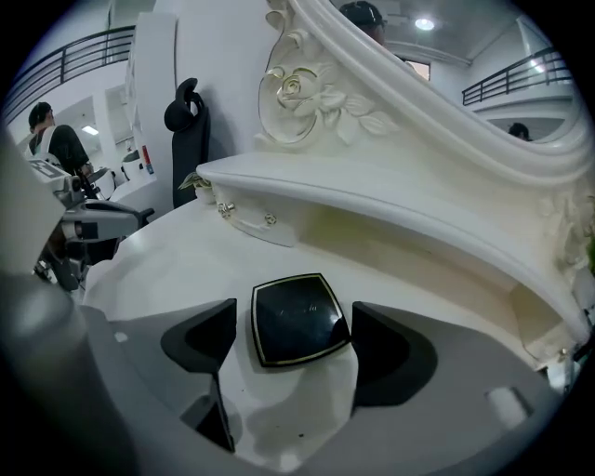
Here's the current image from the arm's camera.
<question>what is distance of the square black compact at (298, 318) to the camera</question>
<answer>It's about 0.092 m away.</answer>
<question>From where this photo was taken, how far away is pixel (226, 256)?</question>
<answer>It's 0.164 m away.</answer>
<question>camera to pixel (382, 271) distance pls</question>
<answer>That's 0.141 m.</answer>
<question>Depth to pixel (298, 228), please.</question>
<answer>Close to 0.162 m.</answer>
